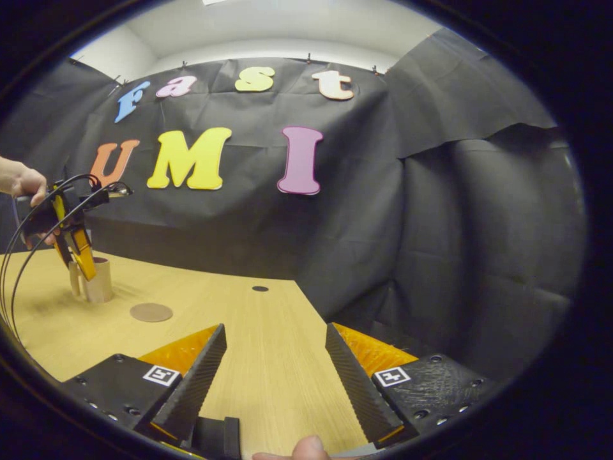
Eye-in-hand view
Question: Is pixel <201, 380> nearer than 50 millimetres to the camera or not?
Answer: no

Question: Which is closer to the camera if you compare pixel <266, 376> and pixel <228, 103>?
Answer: pixel <266, 376>

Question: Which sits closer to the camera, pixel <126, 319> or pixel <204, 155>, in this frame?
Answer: pixel <126, 319>

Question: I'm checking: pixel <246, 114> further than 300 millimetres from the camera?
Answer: yes

